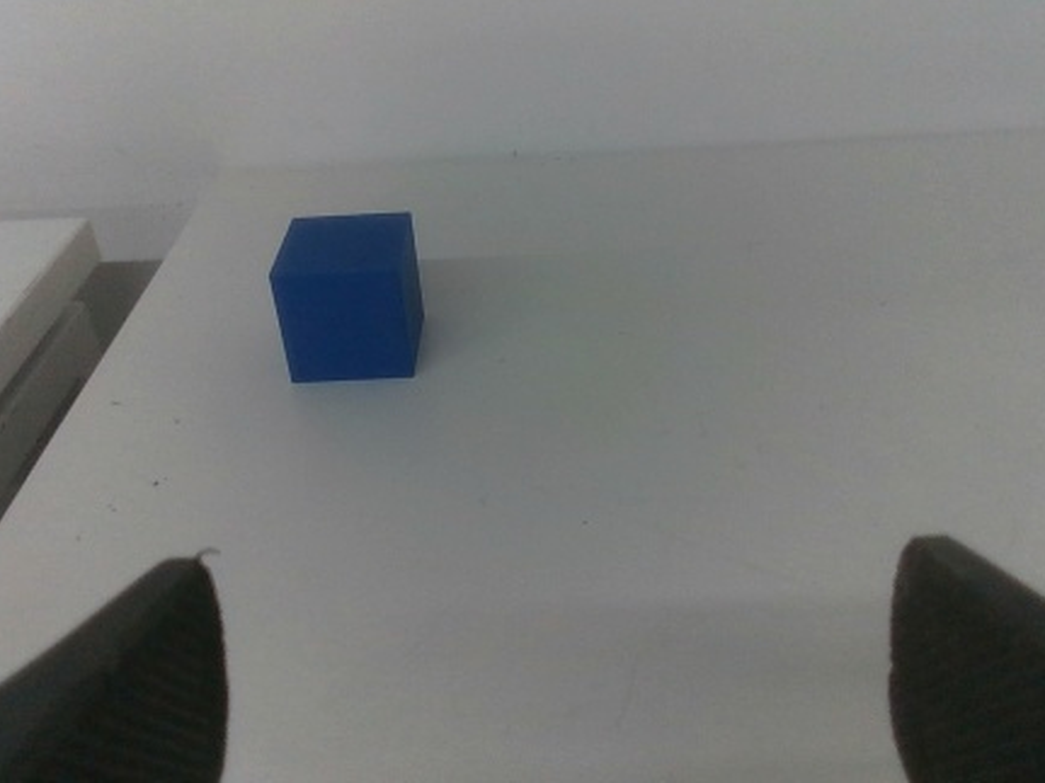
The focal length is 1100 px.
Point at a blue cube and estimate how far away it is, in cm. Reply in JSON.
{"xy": [345, 265], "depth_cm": 40.9}
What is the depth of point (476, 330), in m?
0.465
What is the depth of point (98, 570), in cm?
35.5
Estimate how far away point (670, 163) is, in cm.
60.0
